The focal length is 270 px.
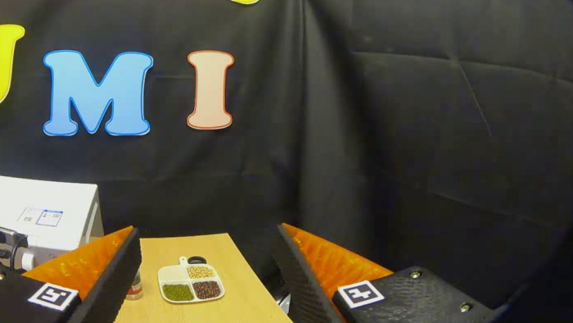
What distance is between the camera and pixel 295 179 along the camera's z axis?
0.979 meters

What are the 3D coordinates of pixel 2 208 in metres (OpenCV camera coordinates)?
(-0.497, 0.137, 0.262)

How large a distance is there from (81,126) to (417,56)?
991 mm

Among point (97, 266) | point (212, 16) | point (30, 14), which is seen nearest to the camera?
point (97, 266)

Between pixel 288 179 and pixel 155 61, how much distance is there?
66.2cm

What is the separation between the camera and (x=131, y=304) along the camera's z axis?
0.438m

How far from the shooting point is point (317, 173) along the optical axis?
849 millimetres

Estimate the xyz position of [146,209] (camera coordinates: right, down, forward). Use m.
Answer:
(-0.435, 0.192, 0.753)

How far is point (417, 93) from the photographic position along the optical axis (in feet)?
2.111

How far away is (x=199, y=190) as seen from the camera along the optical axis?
0.846 metres

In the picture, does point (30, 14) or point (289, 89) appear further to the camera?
point (289, 89)

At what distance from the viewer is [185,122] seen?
0.774m

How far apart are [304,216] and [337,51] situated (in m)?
0.631

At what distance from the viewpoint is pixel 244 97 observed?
0.878 meters

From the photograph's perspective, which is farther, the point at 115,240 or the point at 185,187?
the point at 185,187

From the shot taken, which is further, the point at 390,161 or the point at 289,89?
the point at 289,89

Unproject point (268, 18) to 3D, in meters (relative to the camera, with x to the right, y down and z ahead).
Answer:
(-0.034, -0.610, 0.871)

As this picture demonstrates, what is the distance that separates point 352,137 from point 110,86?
764mm

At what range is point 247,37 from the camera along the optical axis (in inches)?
33.21

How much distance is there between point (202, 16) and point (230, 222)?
0.835m

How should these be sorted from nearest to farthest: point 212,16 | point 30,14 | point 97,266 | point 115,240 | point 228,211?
point 97,266, point 115,240, point 30,14, point 212,16, point 228,211

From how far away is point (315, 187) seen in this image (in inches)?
33.30

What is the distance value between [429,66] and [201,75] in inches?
27.61
